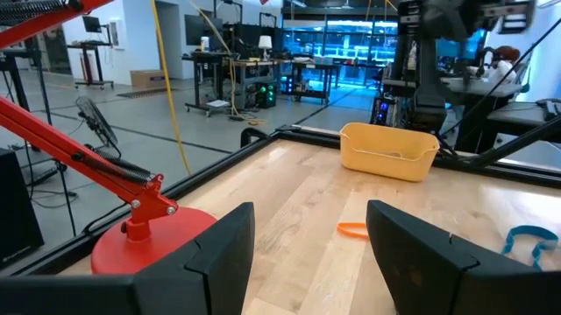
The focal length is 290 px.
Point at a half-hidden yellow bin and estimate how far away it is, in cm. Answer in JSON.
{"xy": [394, 147], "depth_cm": 69.4}
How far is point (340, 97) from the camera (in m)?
5.033
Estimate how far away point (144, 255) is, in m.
0.302
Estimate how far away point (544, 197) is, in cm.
55.8
